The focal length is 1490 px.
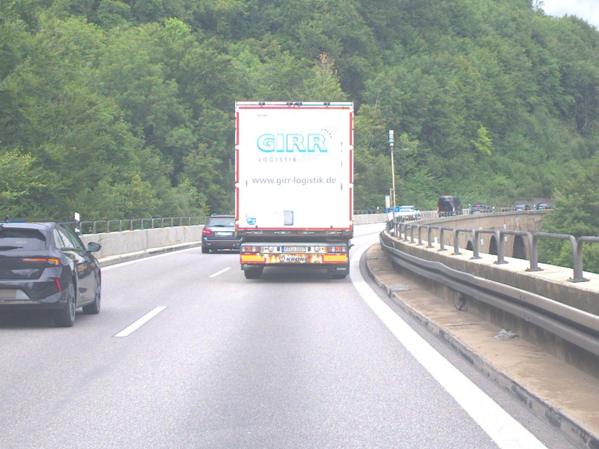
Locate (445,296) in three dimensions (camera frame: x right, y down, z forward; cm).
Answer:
(234, 114, 2380)

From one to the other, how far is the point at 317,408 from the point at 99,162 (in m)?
46.6

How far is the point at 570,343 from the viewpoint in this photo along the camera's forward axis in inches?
535

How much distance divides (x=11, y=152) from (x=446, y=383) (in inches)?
1587

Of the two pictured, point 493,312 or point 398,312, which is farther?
point 398,312

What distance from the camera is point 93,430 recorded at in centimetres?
1020

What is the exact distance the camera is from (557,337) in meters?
14.1

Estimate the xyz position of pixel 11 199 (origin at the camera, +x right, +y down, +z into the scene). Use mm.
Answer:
(-8366, -714, 43157)

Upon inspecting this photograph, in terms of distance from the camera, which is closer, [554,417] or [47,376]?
[554,417]

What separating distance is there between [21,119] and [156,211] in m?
9.76

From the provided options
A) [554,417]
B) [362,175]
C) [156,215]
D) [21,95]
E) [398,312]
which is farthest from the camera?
[156,215]

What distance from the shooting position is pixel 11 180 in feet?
143

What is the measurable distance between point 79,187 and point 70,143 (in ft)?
7.25

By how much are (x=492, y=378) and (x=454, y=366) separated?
0.94 meters

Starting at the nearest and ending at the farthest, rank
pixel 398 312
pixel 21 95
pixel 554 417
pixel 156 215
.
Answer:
pixel 554 417 → pixel 398 312 → pixel 21 95 → pixel 156 215

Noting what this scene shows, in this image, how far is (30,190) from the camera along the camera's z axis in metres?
43.0

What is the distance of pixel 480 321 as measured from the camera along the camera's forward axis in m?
18.3

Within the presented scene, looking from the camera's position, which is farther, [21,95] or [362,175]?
[21,95]

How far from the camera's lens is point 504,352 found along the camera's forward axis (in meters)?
14.6

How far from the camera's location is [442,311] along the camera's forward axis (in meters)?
20.8

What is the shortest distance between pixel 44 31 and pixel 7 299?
50748 mm

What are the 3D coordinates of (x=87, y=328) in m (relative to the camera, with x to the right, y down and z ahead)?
(-2.74, 1.33, 19.22)

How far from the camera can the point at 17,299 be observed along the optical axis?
17890 millimetres
